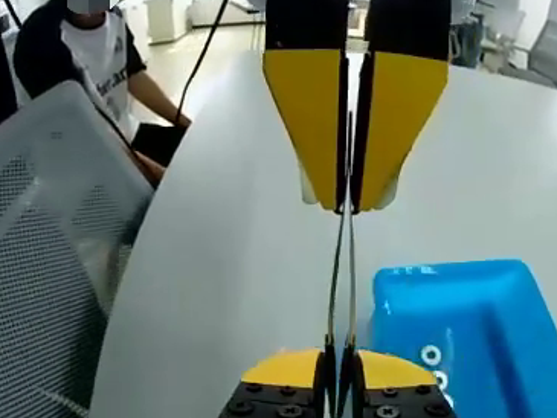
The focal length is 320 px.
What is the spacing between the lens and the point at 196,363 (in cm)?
20.5

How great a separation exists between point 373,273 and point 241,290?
107 mm

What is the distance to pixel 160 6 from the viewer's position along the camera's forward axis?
123.07 inches

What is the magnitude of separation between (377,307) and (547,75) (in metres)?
2.54

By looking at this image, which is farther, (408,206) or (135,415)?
(408,206)

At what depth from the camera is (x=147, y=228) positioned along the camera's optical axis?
302 millimetres

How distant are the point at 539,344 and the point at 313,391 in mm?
184

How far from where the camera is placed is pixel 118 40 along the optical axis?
685mm

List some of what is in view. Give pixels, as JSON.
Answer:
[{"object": "person", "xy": [87, 31]}]

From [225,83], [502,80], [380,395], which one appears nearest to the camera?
[380,395]

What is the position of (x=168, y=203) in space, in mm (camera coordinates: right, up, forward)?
(-116, 5, 326)

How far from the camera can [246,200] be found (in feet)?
1.06

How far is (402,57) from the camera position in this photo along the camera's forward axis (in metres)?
0.07

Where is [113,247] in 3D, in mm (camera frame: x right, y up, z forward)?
(-164, -37, 287)

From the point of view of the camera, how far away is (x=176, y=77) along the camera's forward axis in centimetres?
255.9

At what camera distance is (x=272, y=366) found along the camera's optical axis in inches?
3.65

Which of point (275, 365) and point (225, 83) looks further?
point (225, 83)

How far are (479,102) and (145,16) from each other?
3.80 m
